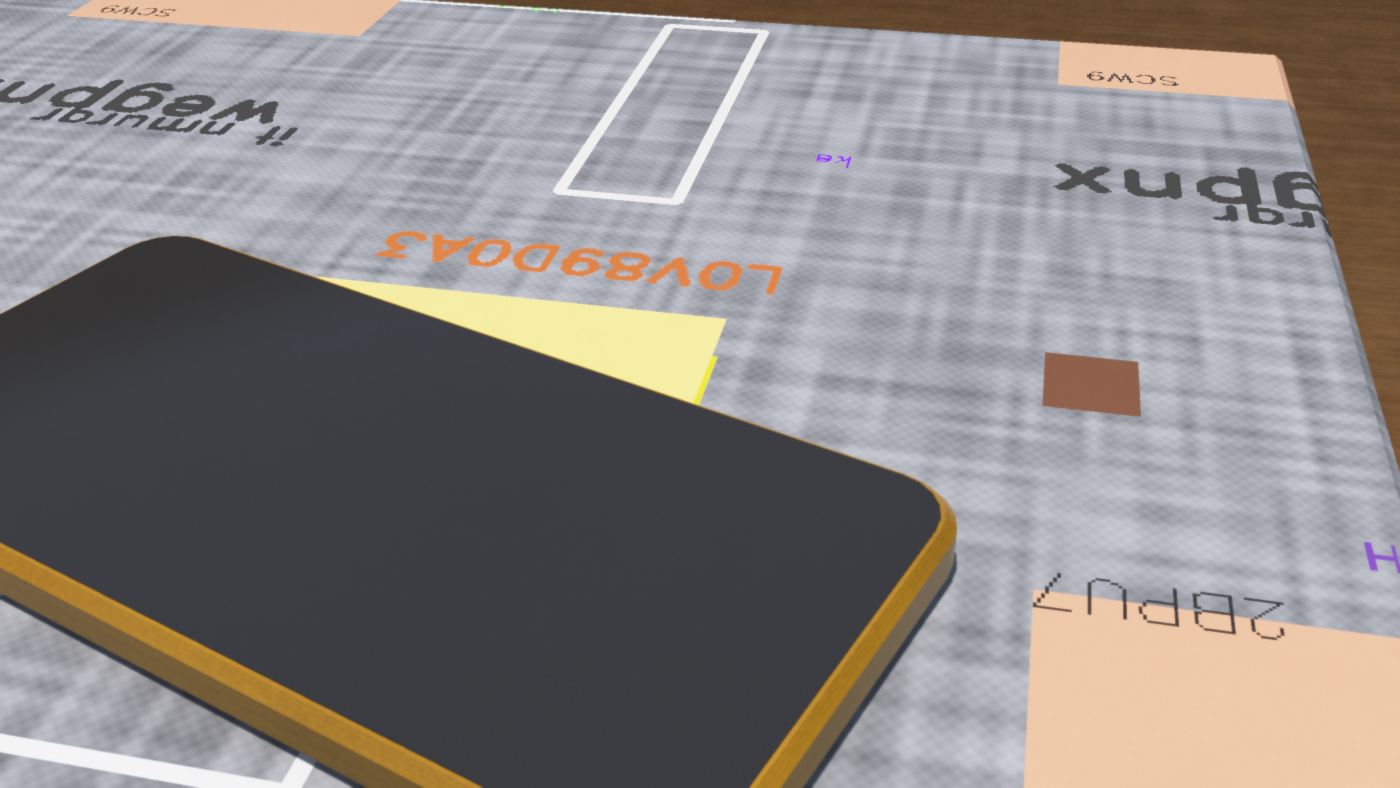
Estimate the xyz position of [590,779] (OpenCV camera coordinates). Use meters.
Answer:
(-0.011, 0.037, 0.140)

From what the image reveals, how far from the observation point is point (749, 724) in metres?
0.146

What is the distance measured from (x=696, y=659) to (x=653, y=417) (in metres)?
0.045

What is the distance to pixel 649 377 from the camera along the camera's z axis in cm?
21.3

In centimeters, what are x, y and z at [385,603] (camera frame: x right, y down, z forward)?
(-3.5, 2.3, 16.1)

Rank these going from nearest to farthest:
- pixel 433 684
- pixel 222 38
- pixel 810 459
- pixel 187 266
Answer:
1. pixel 433 684
2. pixel 810 459
3. pixel 187 266
4. pixel 222 38

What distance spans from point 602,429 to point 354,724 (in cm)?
5.5

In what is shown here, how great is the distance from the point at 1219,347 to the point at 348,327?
129mm

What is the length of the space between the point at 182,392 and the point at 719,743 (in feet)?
0.315

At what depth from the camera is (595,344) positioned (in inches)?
8.68

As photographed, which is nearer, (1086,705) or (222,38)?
(1086,705)

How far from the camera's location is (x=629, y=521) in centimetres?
17.2

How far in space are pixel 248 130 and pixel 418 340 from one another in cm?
10.6

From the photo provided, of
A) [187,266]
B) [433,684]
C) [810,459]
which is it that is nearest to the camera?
[433,684]

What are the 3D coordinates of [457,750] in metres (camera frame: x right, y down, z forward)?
(-0.024, 0.035, 0.143)

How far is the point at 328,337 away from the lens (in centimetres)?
20.8

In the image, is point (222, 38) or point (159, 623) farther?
point (222, 38)

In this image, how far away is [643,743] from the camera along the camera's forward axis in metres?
0.144

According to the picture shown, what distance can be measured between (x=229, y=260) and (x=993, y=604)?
13.0 cm

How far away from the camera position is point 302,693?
15.0cm

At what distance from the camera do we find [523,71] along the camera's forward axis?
0.312 meters

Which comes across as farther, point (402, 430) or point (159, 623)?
point (402, 430)

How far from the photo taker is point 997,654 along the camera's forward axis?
0.165 m
